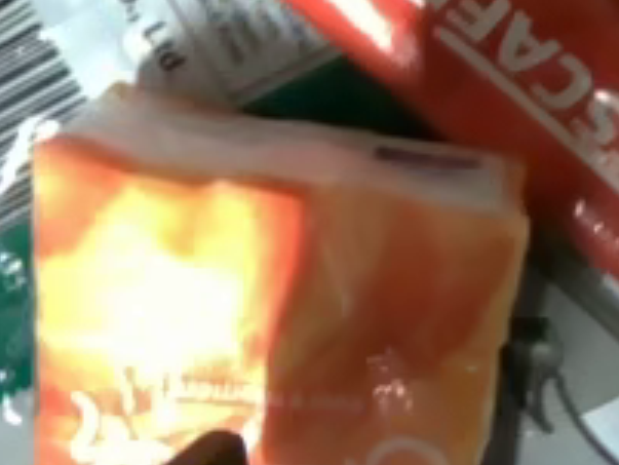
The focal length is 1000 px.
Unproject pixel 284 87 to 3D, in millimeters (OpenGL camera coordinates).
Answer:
(-3, 19, -130)

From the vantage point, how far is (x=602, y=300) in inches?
5.19

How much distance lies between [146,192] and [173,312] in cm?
1.3

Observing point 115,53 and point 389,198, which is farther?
point 115,53

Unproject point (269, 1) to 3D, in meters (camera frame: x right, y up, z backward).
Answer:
(-0.005, 0.029, -0.127)

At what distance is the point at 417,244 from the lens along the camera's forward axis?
110mm

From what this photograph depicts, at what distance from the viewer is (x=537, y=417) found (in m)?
0.139

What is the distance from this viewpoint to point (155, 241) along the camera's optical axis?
4.42 inches

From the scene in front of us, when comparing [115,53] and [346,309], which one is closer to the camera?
[346,309]

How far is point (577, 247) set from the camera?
127 millimetres

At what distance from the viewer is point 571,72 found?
0.378 feet

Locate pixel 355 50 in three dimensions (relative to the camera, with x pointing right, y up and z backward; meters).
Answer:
(0.006, 0.022, -0.121)

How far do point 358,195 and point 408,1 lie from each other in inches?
0.98

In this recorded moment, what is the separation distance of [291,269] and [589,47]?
0.043 metres

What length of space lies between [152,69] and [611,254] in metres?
0.063

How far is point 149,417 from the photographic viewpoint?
11.8 cm

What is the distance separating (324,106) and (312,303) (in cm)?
3.1

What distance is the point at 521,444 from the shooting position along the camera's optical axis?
5.55 inches

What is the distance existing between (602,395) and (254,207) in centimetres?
6.0

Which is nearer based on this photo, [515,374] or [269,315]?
[269,315]

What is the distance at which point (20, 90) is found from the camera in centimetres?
13.6
